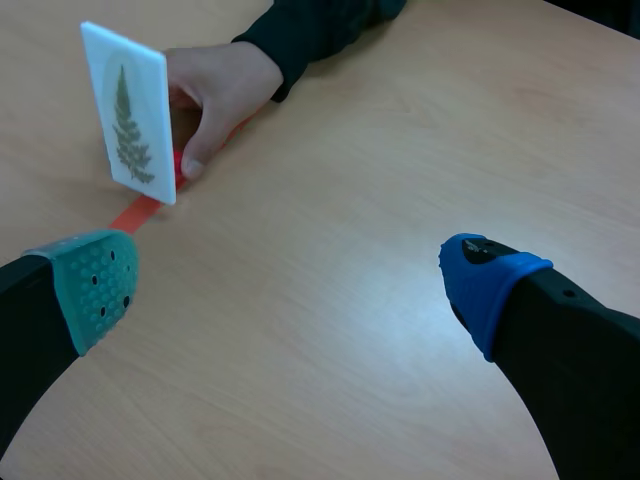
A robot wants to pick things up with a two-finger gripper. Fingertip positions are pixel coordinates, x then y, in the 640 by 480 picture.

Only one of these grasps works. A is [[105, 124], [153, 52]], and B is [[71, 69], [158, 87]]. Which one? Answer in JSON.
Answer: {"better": "A", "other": "finger_hits_object"}

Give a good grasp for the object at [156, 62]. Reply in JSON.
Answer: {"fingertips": [[79, 62], [197, 98]]}

